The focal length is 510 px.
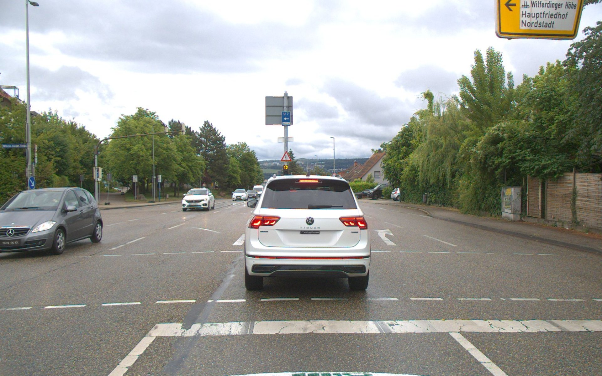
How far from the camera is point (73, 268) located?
9973 mm

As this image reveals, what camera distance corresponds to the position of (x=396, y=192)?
5701 cm

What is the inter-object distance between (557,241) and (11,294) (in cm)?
1416

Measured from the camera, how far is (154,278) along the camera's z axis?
8624 millimetres

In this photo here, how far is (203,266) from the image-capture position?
9.60 m

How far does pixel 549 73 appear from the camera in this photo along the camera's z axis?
26.7 m

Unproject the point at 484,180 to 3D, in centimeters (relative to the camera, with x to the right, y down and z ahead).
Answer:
(903, -24, 2564)

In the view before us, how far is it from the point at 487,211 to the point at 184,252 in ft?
60.1

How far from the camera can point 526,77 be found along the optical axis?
23.7 metres

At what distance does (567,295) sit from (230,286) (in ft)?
16.4

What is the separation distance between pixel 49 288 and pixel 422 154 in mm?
30960

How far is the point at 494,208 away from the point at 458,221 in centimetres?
265

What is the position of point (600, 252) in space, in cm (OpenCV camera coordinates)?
(759, 164, 1303)

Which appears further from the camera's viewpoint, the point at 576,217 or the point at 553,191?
the point at 553,191

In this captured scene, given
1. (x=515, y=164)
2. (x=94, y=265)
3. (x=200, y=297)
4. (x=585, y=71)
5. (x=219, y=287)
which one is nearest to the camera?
(x=200, y=297)

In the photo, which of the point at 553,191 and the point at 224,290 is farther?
the point at 553,191

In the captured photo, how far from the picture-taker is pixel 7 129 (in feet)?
118

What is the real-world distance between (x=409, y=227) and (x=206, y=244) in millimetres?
9014

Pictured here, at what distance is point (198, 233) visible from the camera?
16795 millimetres

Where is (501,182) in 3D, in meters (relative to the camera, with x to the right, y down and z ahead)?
(8.60, -0.09, 22.29)

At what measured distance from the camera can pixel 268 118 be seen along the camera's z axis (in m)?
37.1

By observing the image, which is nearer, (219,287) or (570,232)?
(219,287)

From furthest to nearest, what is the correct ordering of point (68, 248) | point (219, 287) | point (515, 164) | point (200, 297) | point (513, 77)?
1. point (513, 77)
2. point (515, 164)
3. point (68, 248)
4. point (219, 287)
5. point (200, 297)
